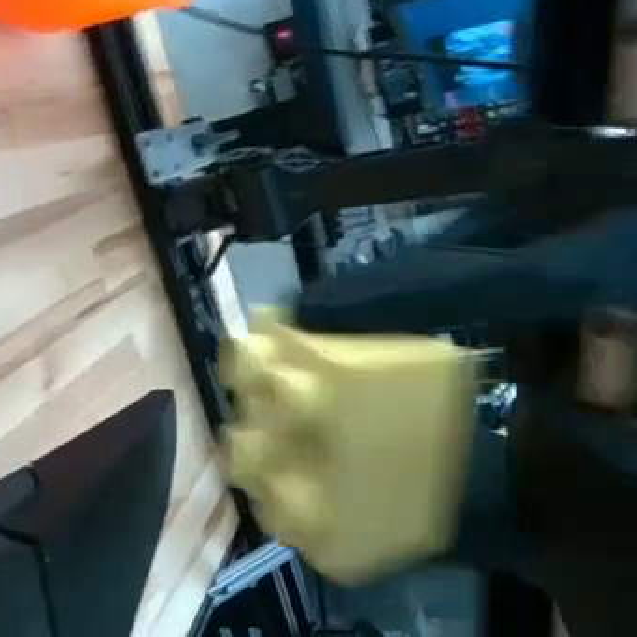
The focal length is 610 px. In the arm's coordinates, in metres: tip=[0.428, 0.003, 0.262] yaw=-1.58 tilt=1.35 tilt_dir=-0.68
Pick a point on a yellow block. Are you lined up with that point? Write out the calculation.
Yellow block: pixel (353, 456)
Spot straight below the gripper: left of the image
Gap right in the image ≈ -0.023 m (measured in the arm's xy plane; from this camera angle, the point appears right of the landing spot)
Gap up in the image ≈ -0.015 m
Image right, in the arm's axes = (cos(yaw), sin(yaw)) = (cos(-1.58), sin(-1.58)) = (-0.009, -1.000)
Image up, in the arm's axes = (-sin(yaw), cos(yaw)) = (1.000, -0.009)
Move = gap right · image right + gap up · image up = -0.023 · (-0.009, -1.000) + (-0.015) · (1.000, -0.009) = (-0.015, 0.023) m
New position = tip + move = (0.428, 0.003) + (-0.015, 0.023) = (0.413, 0.026) m
Length of the move = √((-0.015)² + 0.023²) = 0.027 m
Lined up (within 0.02 m)? 0.027 ≥ 0.02, so no
